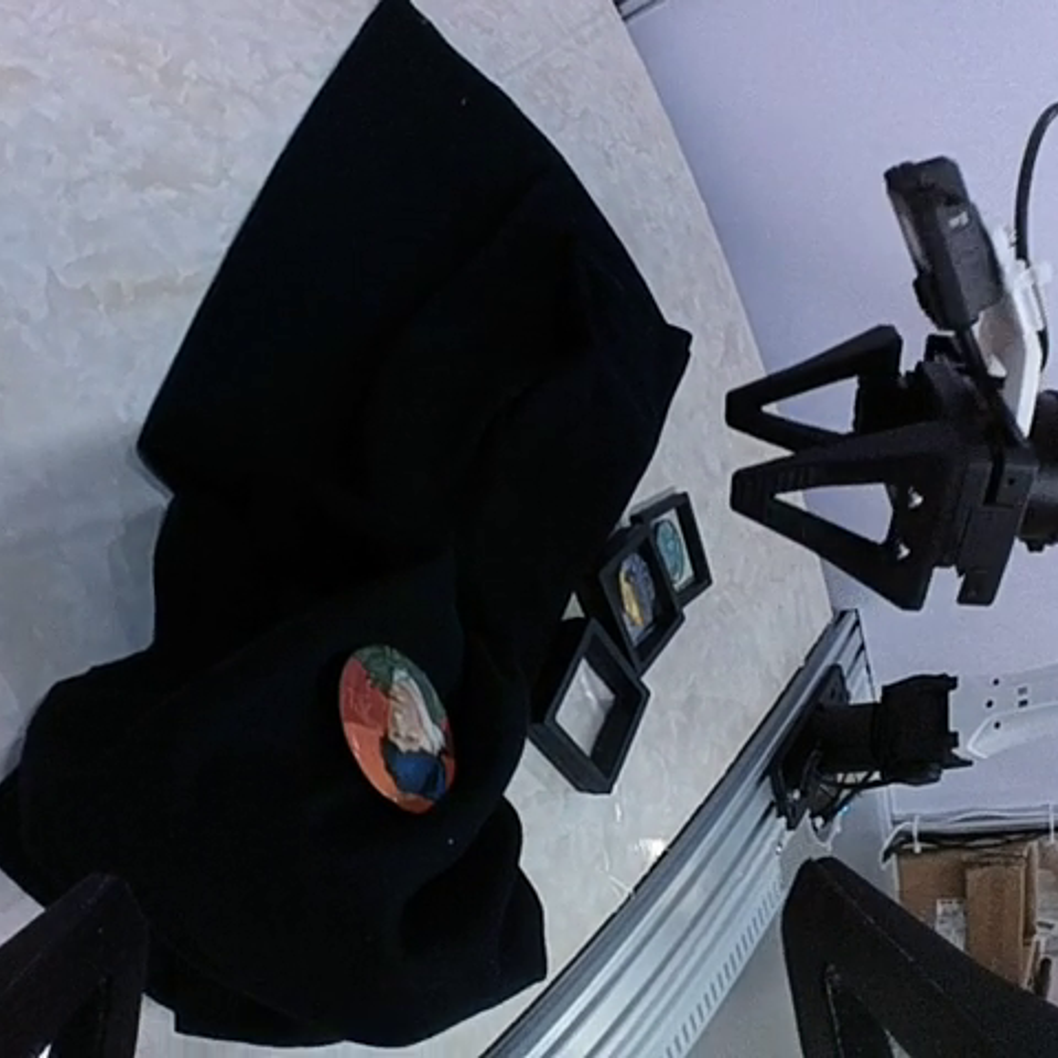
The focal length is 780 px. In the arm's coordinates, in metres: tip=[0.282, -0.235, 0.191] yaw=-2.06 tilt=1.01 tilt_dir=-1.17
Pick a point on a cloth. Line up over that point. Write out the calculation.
Cloth: at (402, 430)
Where the gripper would land: (200, 855)
Error right in the image: about 0.128 m
Error up in the image: about 0.156 m
Image right, in the arm's axes = (cos(yaw), sin(yaw)) = (cos(-2.06), sin(-2.06)) = (-0.470, -0.883)
Image up, in the arm's axes = (-sin(yaw), cos(yaw)) = (0.883, -0.470)
Move = error right * image right + error up * image up = 0.128 * (-0.470, -0.883) + 0.156 * (0.883, -0.470) = (0.078, -0.186) m
Target = tip + move = (0.282, -0.235) + (0.078, -0.186) = (0.360, -0.421) m
Length of the move = sqrt(0.078^2 + (-0.186)^2) = 0.202 m
Lined up before moving (within 0.02 m)? 0.202 >= 0.02, so no
